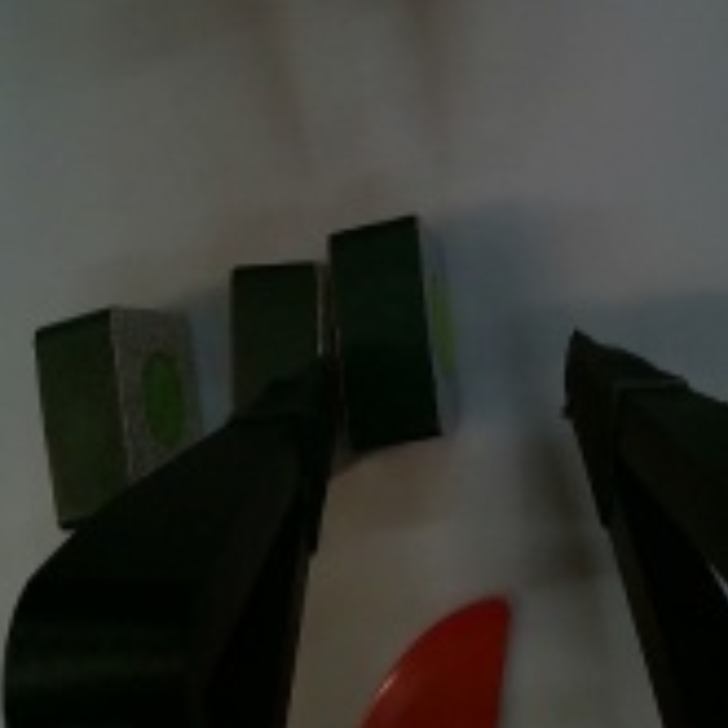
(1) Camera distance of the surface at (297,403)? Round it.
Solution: ~12 centimeters.
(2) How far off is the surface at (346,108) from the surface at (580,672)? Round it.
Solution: ~12 centimeters.
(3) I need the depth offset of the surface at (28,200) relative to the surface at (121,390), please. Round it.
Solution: ~5 centimeters.
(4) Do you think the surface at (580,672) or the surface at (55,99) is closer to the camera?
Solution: The surface at (580,672).
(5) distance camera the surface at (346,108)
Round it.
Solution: ~18 centimeters.
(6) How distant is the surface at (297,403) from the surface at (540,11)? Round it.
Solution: ~11 centimeters.
